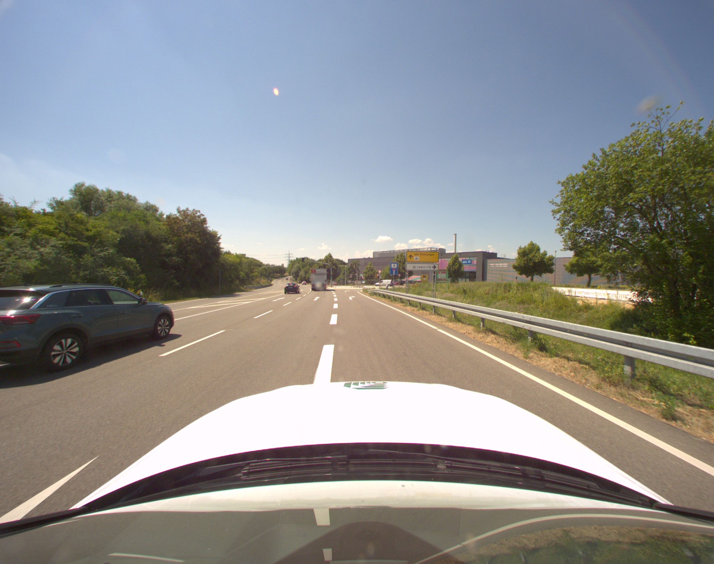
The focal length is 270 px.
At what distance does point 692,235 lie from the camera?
820 centimetres

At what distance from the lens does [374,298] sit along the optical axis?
2370 cm

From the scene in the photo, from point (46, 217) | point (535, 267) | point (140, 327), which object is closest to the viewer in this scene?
point (140, 327)

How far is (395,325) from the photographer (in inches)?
362

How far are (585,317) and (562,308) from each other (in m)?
2.35

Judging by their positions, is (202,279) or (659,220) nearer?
(659,220)

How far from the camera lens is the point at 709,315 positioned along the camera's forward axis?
883 centimetres

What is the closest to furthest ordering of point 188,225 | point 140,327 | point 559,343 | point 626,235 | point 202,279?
point 559,343 < point 140,327 < point 626,235 < point 188,225 < point 202,279

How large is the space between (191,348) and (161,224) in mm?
32010

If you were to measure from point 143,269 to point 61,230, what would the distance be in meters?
6.70

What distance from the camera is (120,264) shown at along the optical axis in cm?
2248

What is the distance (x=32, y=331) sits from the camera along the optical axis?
4.38m

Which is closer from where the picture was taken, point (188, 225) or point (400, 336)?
point (400, 336)

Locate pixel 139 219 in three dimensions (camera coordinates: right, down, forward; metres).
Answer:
(-30.32, -8.26, 36.43)

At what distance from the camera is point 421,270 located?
18.0 meters

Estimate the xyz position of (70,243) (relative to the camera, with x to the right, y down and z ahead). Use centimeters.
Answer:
(-2063, -258, 1889)

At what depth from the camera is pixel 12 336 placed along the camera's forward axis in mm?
4097

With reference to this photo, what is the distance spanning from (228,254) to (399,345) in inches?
2074

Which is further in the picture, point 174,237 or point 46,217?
point 174,237

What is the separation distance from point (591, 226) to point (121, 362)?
1640cm

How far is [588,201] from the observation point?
959 centimetres

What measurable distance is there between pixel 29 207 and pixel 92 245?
450 cm

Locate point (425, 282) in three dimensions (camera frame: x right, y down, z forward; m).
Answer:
(10.93, 0.31, 46.17)
